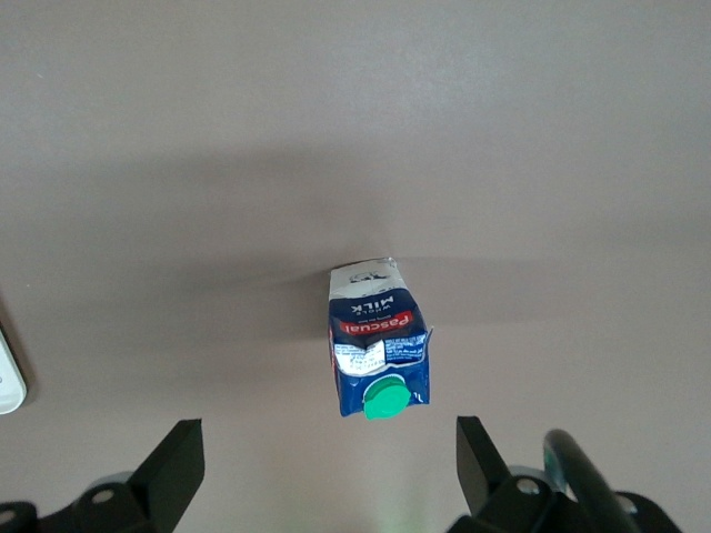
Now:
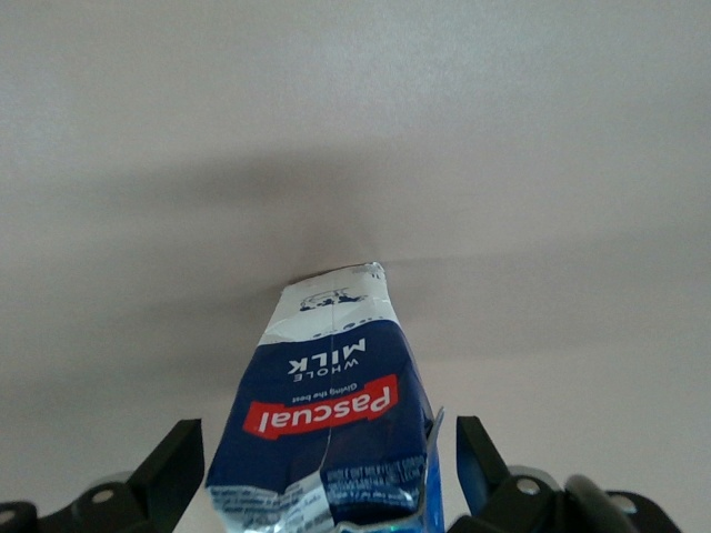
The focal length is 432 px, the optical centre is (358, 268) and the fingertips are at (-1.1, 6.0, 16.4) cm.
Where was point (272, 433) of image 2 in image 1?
[352, 333]
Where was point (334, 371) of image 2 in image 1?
[377, 310]
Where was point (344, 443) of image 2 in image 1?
[389, 333]
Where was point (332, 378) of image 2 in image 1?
[377, 313]
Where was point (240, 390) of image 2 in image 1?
[330, 317]
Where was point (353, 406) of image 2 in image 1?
[390, 324]
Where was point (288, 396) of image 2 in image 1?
[355, 320]
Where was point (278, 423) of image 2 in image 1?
[354, 330]
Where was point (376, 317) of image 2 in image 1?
[396, 286]
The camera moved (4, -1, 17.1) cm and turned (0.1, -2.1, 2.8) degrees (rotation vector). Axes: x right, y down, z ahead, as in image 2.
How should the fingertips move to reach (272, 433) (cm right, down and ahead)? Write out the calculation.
Same point in image 1: (352, 333)
Lens distortion: small
Corrected for the turn = (352, 333) rotated by (-0.1, 2.1, -2.8) degrees = (371, 334)
Shift in x = 371 − 272 = 99 px
Pixels from centre = 371 − 358 = 13 px
Depth = (focal length × move right − pixels from centre × move ahead) / shift = (432 × 4 − 13 × 17.1) / 99 = (1728 − 222.3) / 99 = 1505.7 / 99 = 15.2 cm
Right of the camera = (x − centre x) × depth / focal length = (272 − 358) × 15.2 / 432 = -3.0 cm
Down from the camera = (y − centre y) × depth / focal length = (433 − 268) × 15.2 / 432 = 5.8 cm
From the fingertips = (right, down, depth) − fingertips = (-3.0, 5.8, 15.2) − (-1.1, 6.0, 16.4) = (-1.9, -0.2, -1.2) cm
Between the fingers? yes
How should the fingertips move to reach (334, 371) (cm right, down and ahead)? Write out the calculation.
Same point in image 1: (377, 310)
Lens distortion: small
Corrected for the turn = (377, 310) rotated by (-0.1, 2.1, -2.8) degrees = (395, 309)
Shift in y = 309 − 371 = -62 px
Pixels from centre = 309 − 268 = 41 px
Depth = (focal length × move down − pixels from centre × move ahead) / shift = (432 × (-1) − 41 × 17.1) / (-62) = (-432 − 701.1) / (-62) = -1133.1 / (-62) = 18.3 cm
Right of the camera = (x − centre x) × depth / focal length = (334 − 358) × 18.3 / 432 = -1.0 cm
Down from the camera = (y − centre y) × depth / focal length = (371 − 268) × 18.3 / 432 = 4.4 cm
From the fingertips = (right, down, depth) − fingertips = (-1.0, 4.4, 18.3) − (-1.1, 6.0, 16.4) = (0.1, -1.6, 1.9) cm
Between the fingers? no
